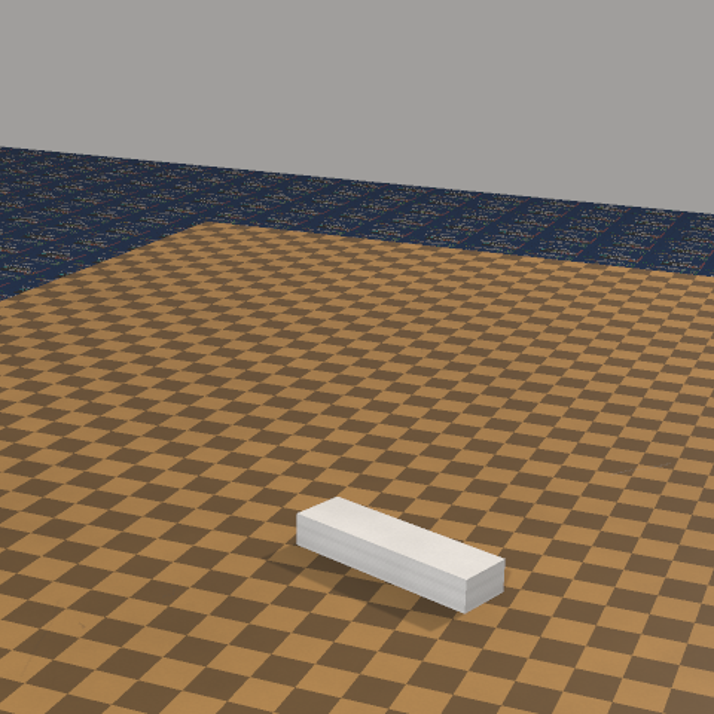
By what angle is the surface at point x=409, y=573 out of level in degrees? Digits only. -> 90
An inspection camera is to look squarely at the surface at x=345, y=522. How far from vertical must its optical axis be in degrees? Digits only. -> 1
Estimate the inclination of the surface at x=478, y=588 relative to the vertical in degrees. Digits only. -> 0
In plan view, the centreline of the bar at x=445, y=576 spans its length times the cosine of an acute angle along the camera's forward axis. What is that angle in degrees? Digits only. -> 49
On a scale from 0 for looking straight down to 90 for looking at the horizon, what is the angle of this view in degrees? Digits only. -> 73
